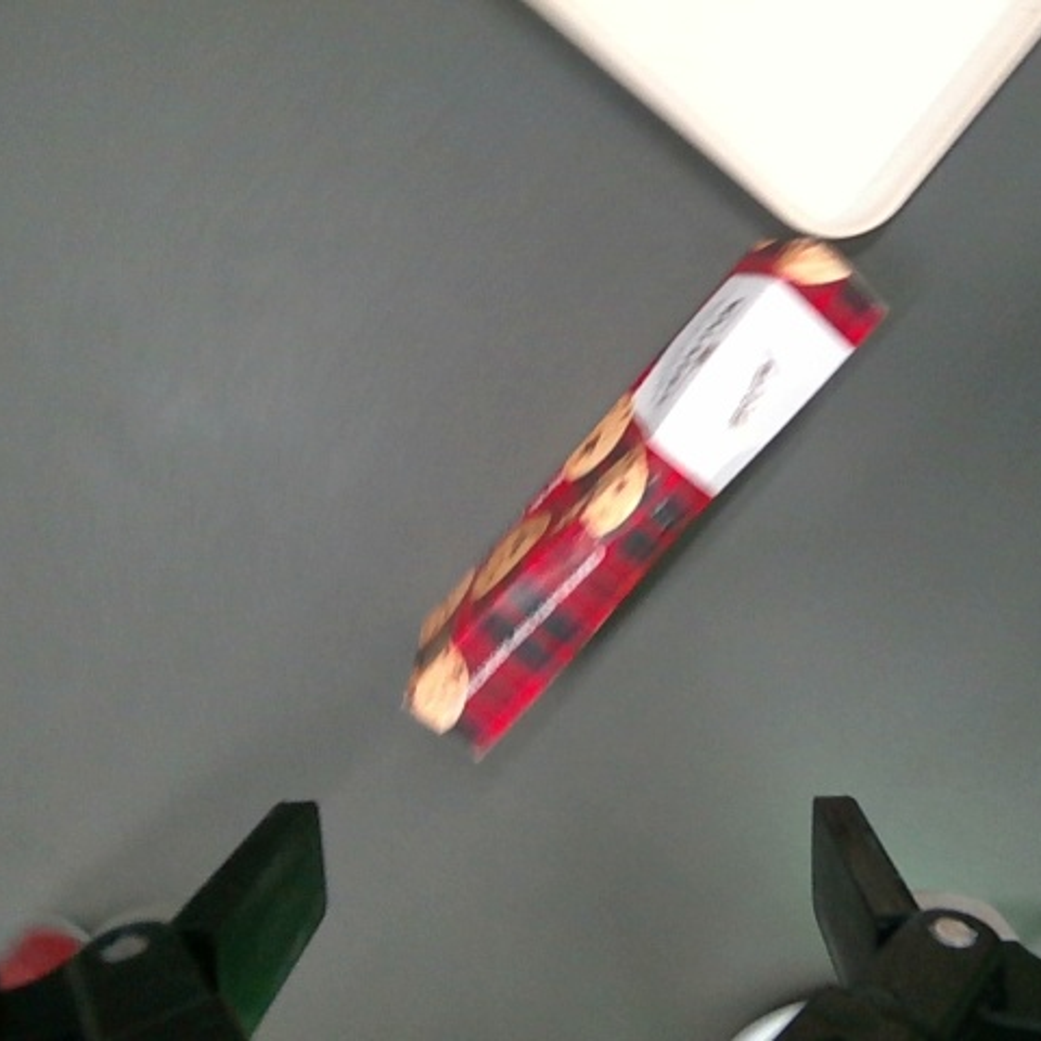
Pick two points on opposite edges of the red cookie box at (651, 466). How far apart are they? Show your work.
Real size ≈ 23.6 cm
Opposite edges: (419, 723), (840, 259)
Size in the image = √((840 - 419)² + (723 - 259)²) = 627 px
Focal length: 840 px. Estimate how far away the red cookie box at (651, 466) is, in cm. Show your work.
Depth = focal length × real size / size in the image = 840 × 23.6 / 627 = 31.6 cm
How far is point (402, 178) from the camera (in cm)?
35.8
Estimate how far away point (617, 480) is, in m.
0.32
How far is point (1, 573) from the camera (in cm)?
38.7
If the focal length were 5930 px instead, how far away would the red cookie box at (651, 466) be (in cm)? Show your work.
Depth = focal length × real size / size in the image = 5930 × 23.6 / 627 = 223.2 cm
